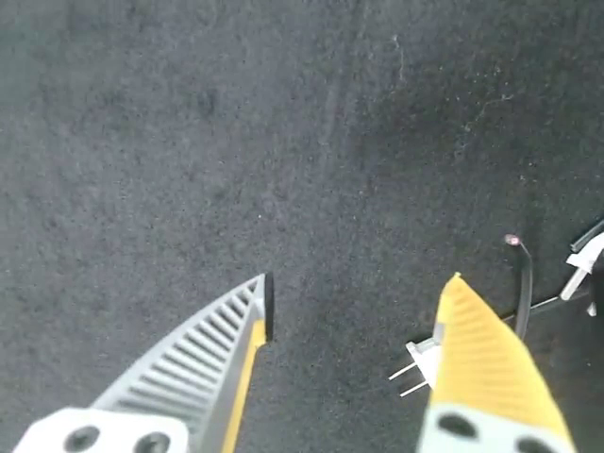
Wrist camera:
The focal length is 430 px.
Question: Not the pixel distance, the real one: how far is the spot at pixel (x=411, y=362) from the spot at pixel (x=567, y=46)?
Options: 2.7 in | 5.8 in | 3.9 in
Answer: 5.8 in

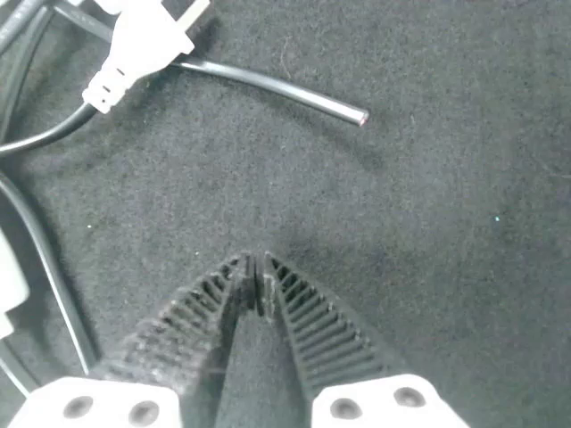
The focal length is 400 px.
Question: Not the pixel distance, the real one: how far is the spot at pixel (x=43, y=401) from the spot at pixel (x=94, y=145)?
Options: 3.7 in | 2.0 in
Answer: 3.7 in

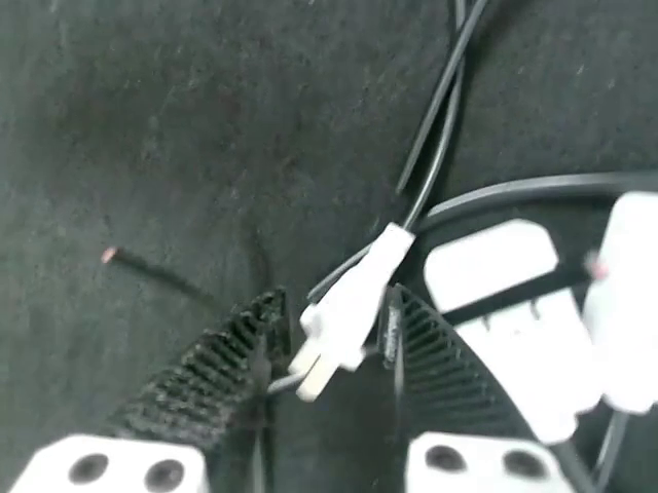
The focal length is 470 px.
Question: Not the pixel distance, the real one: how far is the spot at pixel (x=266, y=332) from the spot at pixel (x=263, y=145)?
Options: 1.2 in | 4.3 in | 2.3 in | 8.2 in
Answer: 2.3 in

